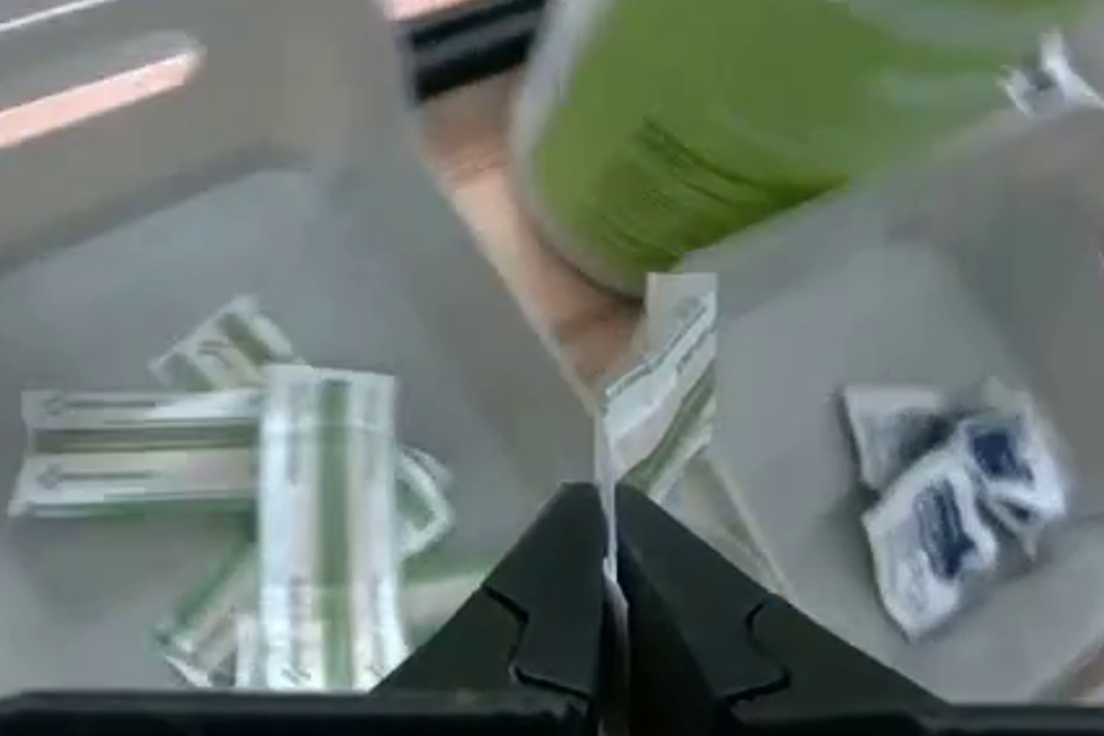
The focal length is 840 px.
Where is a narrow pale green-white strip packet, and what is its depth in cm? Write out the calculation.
Pixel: (330, 558)
Opposite edges: (260, 528), (395, 528)
Span in the image = 395 - 260 = 135 px
True span ≈ 3.3 cm
Depth = focal length · true span / span in the image = 840 · 3.3 / 135 = 20.5 cm
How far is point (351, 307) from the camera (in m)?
0.253
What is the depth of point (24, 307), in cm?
22.4
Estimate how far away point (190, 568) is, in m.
0.219
